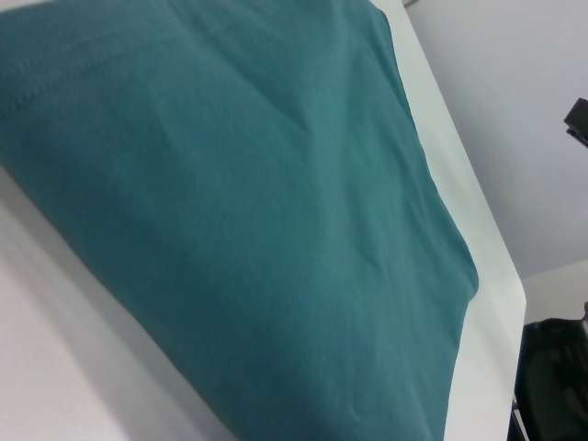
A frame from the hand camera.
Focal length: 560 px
point column 449, row 163 distance from viewpoint: 60.8 centimetres
point column 66, row 422-to-point column 436, row 139 depth gap: 45.8 centimetres
point column 109, row 409 depth value: 15.1 centimetres
nearer item, point column 522, row 423 vs point column 476, row 116: point column 476, row 116
